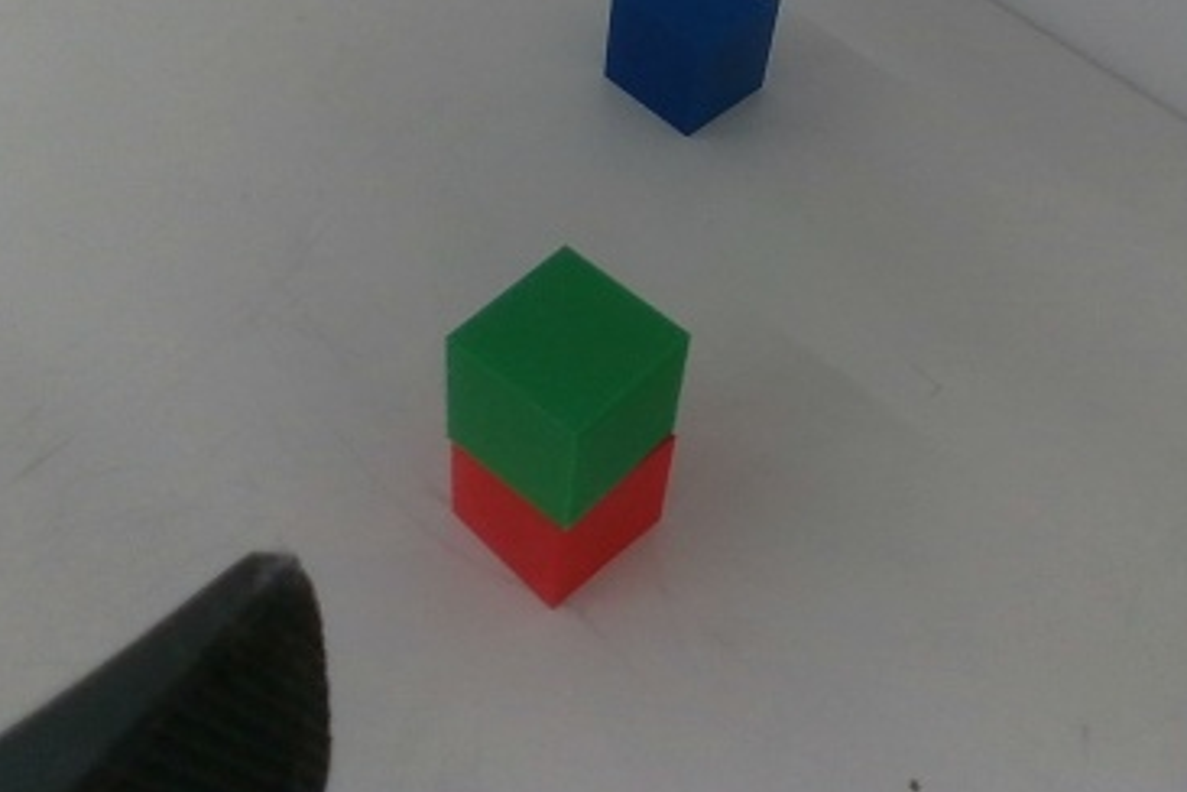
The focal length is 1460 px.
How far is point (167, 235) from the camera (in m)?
0.554
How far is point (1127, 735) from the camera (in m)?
0.482
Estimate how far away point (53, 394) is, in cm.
50.6
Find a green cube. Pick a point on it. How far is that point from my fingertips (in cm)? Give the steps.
Where the fingertips would meet: pixel (779, 651), depth ≈ 11.9 cm
Green cube: pixel (562, 358), depth ≈ 41.7 cm
Ahead = object depth - fingertip depth = 41.7 - 11.9 = 29.8 cm
Right of the fingertips ≈ -4.5 cm
Down from the fingertips ≈ -0.3 cm
Total distance = √(ahead² + right² + down²) = √(29.8² + (-4.5)² + (-0.3)²) = 30.1 cm
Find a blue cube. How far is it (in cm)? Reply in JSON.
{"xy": [692, 14], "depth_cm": 59.7}
